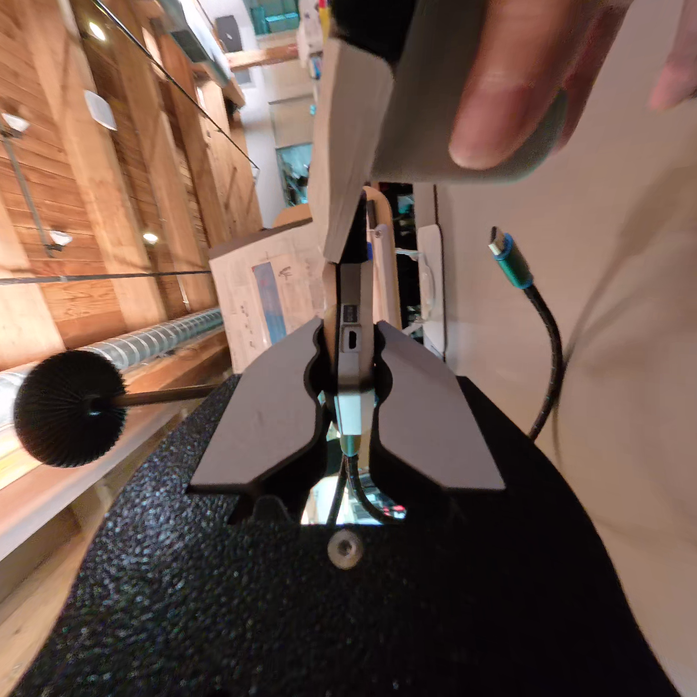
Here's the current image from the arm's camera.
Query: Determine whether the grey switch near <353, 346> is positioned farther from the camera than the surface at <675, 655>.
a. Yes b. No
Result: b. No
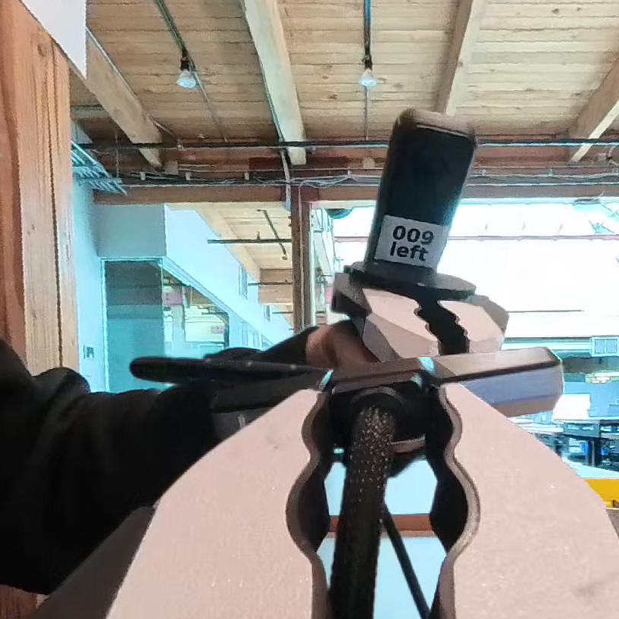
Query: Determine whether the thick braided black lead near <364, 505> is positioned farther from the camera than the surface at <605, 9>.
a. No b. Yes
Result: a. No
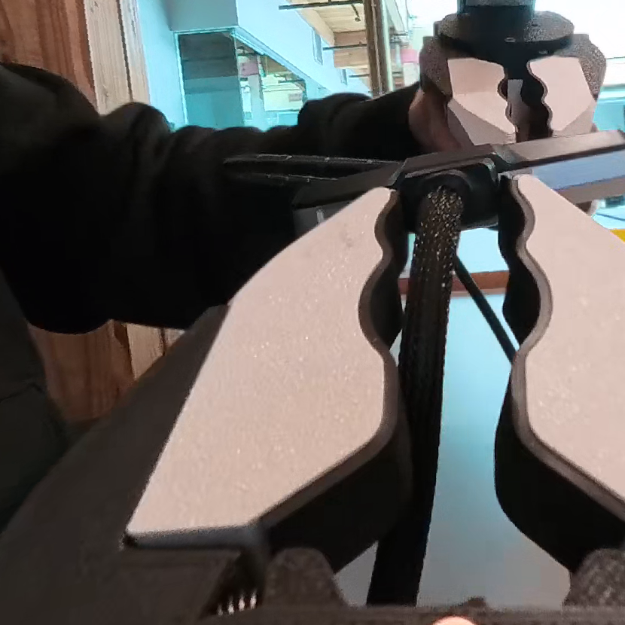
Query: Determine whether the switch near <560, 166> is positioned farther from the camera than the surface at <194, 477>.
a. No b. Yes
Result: b. Yes
